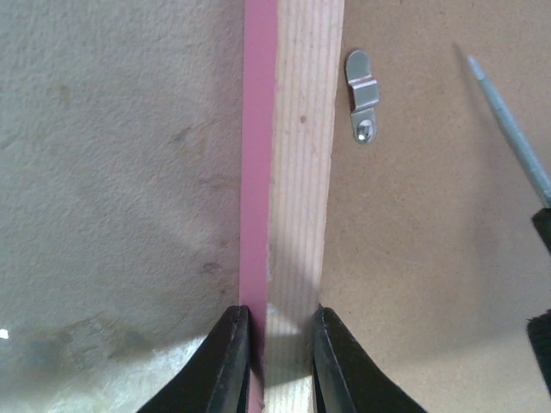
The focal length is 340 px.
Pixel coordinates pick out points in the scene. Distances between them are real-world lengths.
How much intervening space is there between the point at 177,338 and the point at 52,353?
30 mm

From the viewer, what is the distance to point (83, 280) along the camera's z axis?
0.08 metres

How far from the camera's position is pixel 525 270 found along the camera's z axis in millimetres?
154

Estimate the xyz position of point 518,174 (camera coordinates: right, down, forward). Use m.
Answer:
(0.098, -0.014, 0.135)

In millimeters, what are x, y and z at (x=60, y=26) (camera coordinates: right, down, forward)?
(-43, -36, 66)

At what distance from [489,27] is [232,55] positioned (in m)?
0.09

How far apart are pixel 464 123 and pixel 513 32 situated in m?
0.04

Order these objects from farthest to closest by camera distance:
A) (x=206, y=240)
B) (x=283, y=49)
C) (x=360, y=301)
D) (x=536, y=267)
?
(x=536, y=267)
(x=360, y=301)
(x=206, y=240)
(x=283, y=49)

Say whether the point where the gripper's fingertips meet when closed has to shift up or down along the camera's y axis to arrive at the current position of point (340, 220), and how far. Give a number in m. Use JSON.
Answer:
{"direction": "up", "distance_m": 0.030}

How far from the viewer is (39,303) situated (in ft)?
0.25

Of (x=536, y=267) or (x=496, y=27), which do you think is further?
(x=536, y=267)

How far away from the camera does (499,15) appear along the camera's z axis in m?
0.11

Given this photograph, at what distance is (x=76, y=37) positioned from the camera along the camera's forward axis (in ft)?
0.22

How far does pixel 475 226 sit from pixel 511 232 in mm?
27

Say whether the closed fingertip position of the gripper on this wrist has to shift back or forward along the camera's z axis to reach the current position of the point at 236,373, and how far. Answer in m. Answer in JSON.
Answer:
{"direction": "back", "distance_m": 0.021}

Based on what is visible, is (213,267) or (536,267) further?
(536,267)

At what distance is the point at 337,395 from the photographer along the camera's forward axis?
0.207ft

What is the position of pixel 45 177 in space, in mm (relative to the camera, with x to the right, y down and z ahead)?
(-49, -6, 71)

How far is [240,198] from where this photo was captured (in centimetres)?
9.1

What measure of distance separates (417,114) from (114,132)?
0.282 ft

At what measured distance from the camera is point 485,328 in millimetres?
154

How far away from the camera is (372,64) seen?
0.09 m

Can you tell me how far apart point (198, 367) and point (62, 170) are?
0.165 ft

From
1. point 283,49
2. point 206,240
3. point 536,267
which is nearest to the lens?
point 283,49

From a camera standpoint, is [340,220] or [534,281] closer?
[340,220]

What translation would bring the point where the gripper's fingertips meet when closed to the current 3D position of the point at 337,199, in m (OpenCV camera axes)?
(0.016, -0.036, 0.002)

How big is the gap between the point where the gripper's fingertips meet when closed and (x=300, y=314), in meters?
0.01
